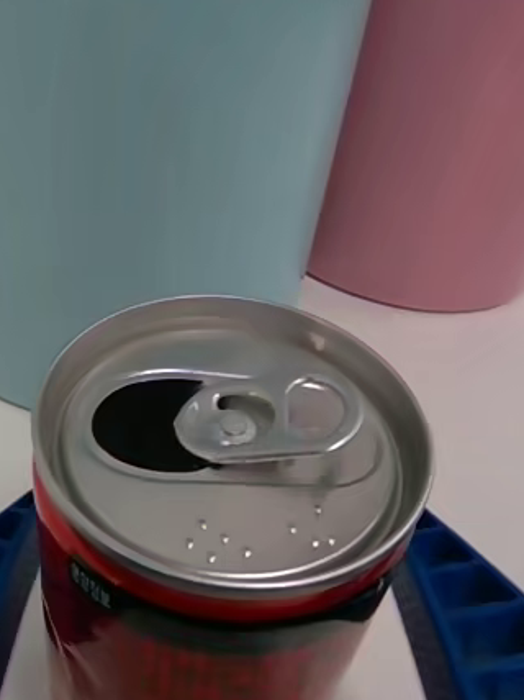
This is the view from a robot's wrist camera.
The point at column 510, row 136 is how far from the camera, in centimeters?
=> about 25.4cm
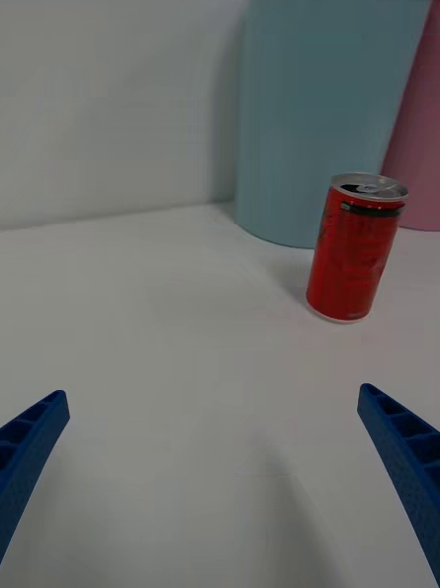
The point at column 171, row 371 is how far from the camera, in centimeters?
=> about 24.9cm
